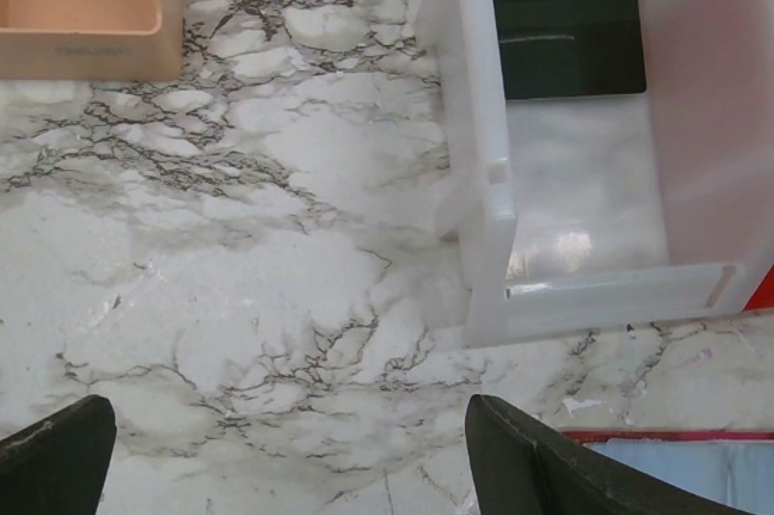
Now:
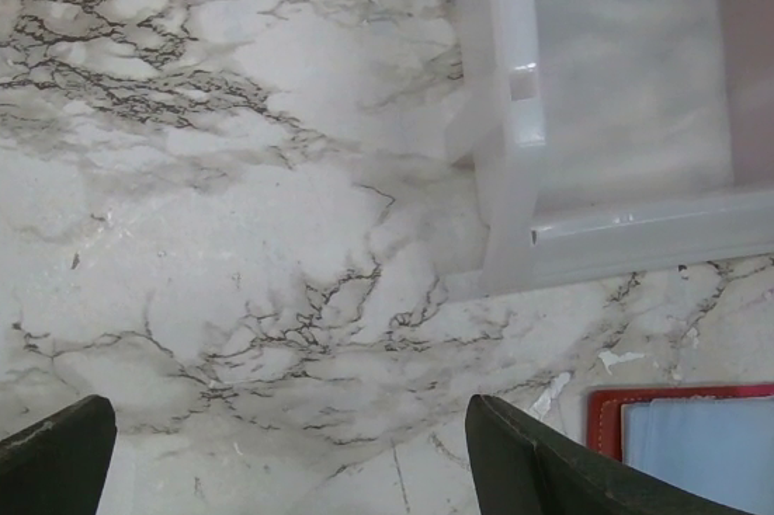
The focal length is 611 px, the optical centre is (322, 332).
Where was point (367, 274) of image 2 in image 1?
[366, 324]
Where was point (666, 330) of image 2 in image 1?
[619, 381]
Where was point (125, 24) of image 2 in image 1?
[176, 113]
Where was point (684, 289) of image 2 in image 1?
[633, 347]
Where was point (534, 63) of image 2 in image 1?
[506, 158]
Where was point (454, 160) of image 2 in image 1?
[442, 234]
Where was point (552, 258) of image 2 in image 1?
[521, 311]
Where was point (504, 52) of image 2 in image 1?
[483, 147]
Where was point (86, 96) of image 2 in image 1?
[139, 167]
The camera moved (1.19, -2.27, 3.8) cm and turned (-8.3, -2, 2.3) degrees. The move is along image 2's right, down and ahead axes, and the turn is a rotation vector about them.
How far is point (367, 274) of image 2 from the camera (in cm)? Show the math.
In image 1: (366, 324)
Lens distortion: small
With the camera's turn undone = (366, 324) rotated by (8.3, 2, -2.3) degrees = (386, 232)
Parallax in y = 232 - 274 = -42 px
Pixels from centre = 232 - 332 = -100 px
Depth = (focal length * move down - pixels from centre * move ahead) / parallax = (611 * (-2.27) - (-100) * 3.8) / (-42) = (-1386.97 - (-380)) / (-42) = -1006.97 / (-42) = 24.0 cm
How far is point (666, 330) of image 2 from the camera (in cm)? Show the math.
In image 1: (619, 381)
Lens distortion: small
With the camera's turn undone = (619, 381) rotated by (8.3, 2, -2.3) degrees = (646, 280)
Parallax in y = 280 - 330 = -50 px
Pixels from centre = 280 - 332 = -52 px
Depth = (focal length * move down - pixels from centre * move ahead) / parallax = (611 * (-2.27) - (-52) * 3.8) / (-50) = (-1386.97 - (-197.6)) / (-50) = -1189.37 / (-50) = 23.8 cm
